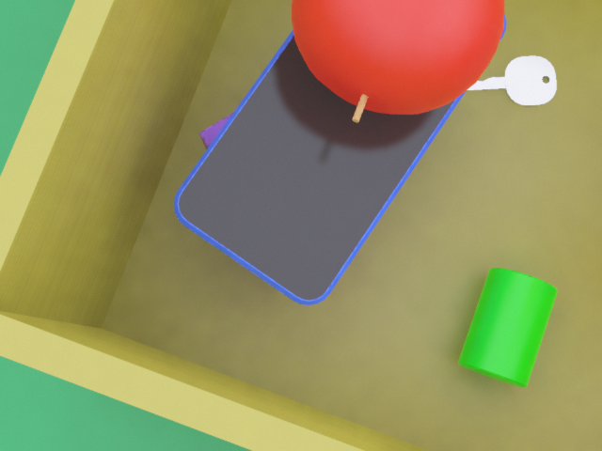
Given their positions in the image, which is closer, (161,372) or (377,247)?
(161,372)

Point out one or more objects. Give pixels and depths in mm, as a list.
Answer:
- key (524, 82): 454 mm
- phone (301, 178): 368 mm

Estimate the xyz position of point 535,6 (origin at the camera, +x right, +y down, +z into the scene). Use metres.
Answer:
(0.120, -0.112, 0.464)

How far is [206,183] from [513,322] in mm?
152

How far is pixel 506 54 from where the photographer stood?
18.10 inches

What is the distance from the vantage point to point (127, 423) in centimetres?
43.6

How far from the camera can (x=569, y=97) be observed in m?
0.457

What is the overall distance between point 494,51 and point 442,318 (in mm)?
156

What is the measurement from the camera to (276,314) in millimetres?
439

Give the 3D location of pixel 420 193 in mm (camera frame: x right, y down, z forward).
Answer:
(59, -16, 449)

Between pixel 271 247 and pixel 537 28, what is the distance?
19.7 cm

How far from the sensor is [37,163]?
0.916 feet

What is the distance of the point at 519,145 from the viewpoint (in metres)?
0.453

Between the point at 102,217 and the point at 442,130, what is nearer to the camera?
the point at 102,217

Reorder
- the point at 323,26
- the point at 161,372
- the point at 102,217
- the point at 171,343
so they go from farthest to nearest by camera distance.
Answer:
the point at 171,343
the point at 102,217
the point at 323,26
the point at 161,372

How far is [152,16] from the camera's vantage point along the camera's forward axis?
33.6 cm

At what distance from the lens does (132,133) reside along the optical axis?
0.366 metres

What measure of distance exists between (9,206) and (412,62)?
0.139 meters
